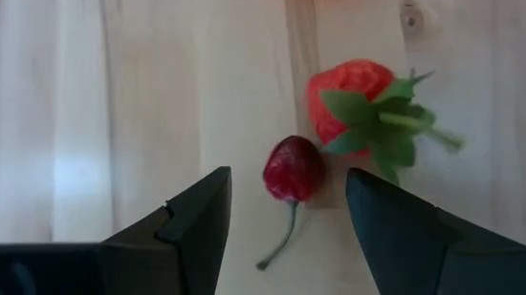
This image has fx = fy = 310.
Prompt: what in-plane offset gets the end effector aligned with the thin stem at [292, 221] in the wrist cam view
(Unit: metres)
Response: 0.002 right, 0.021 down

